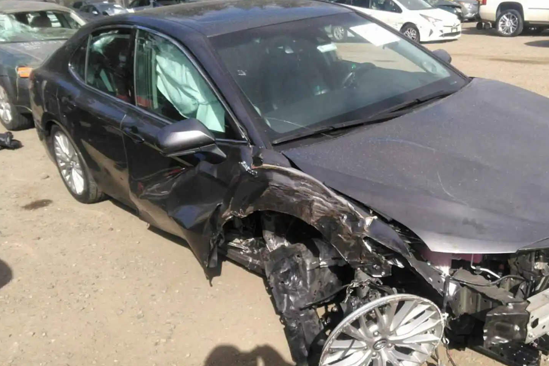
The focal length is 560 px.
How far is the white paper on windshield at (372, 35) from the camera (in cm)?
403.1
